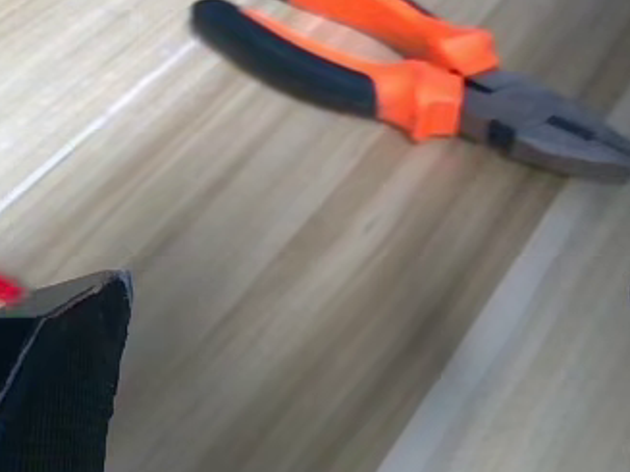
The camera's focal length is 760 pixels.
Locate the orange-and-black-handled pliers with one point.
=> column 415, row 74
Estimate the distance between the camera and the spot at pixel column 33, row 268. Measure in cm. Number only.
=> 21.8
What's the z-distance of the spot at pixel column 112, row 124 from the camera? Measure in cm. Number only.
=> 25.1
